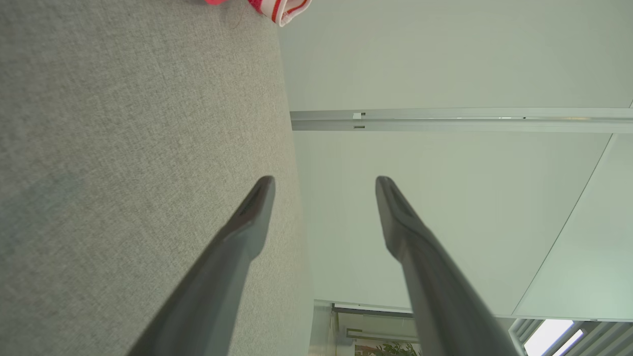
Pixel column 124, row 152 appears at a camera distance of 0.13 m.
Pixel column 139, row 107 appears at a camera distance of 0.14 m.
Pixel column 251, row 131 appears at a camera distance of 0.27 m.
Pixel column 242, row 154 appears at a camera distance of 0.25 m.
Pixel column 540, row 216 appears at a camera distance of 0.87 m.
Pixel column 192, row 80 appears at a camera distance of 0.17 m.
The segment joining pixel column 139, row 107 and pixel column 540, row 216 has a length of 1.18 m.
